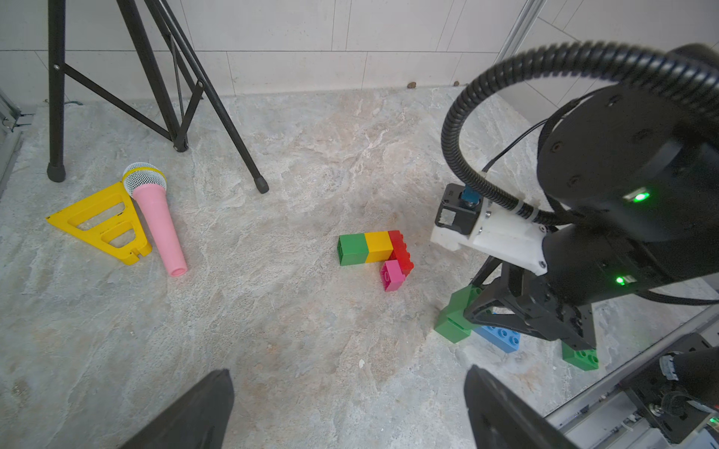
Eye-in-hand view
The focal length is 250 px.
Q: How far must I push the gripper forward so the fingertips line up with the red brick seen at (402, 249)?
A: Around 25.2 centimetres.
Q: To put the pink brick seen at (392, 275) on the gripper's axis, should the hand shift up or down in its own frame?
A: Down.
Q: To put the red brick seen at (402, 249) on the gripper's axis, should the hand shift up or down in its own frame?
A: Down.
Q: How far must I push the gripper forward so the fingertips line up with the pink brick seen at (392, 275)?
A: Around 21.6 centimetres.
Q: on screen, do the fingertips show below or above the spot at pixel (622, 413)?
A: Above.
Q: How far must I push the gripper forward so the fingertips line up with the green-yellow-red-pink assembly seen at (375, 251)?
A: Around 24.5 centimetres.
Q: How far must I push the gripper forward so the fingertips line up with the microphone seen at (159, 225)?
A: Around 24.0 centimetres.
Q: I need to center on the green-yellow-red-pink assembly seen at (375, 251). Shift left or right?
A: Right.
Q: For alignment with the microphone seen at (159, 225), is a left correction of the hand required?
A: Yes.
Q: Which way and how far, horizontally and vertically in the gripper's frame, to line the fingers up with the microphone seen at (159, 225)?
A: 25.0 centimetres left, then 5.0 centimetres down.
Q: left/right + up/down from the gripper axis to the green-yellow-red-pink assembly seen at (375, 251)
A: 3.7 centimetres right, then 9.0 centimetres down.
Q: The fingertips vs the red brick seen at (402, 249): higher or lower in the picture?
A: Lower.
